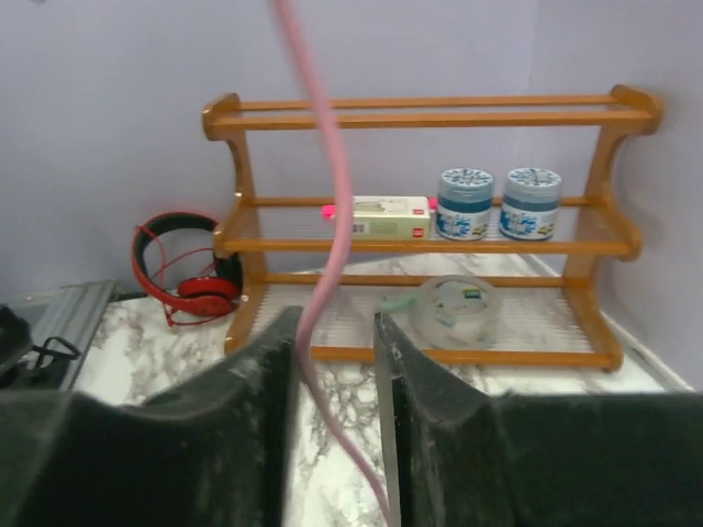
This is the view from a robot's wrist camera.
<question>Say the depth of the point at (x=147, y=183). Use mm.</question>
<answer>680 millimetres</answer>
<question>Quick sanity check: the point at (x=339, y=60) more than 300 millimetres out from the camera? (yes/no)</question>
<answer>yes</answer>
<question>Depth check: is the point at (x=285, y=295) in front of the point at (x=301, y=461) from the camera's point of view? (yes/no)</question>
<answer>no</answer>
<question>please estimate depth for the point at (x=478, y=244)
Use mm.</question>
<answer>500 millimetres</answer>
